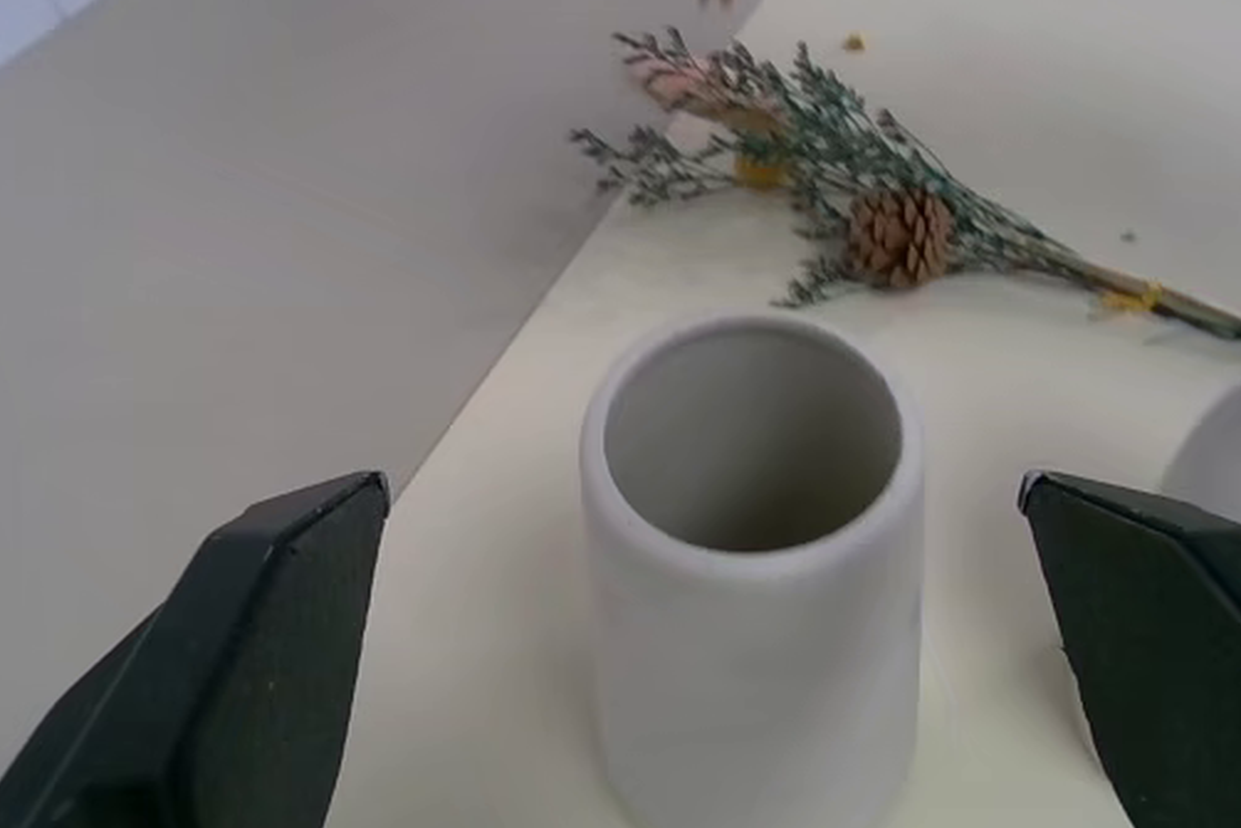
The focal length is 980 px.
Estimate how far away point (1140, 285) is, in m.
0.33
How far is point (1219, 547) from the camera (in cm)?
7.6
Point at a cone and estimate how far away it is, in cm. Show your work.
Position in the image: (901, 228)
Edge pixels: (849, 239), (950, 239)
Size in pixels = 950 − 849 = 101 px
True size ≈ 3.5 cm
Distance from the camera = focal length × true size / size in pixels = 980 × 3.5 / 101 = 34.0 cm
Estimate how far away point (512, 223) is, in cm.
40.2
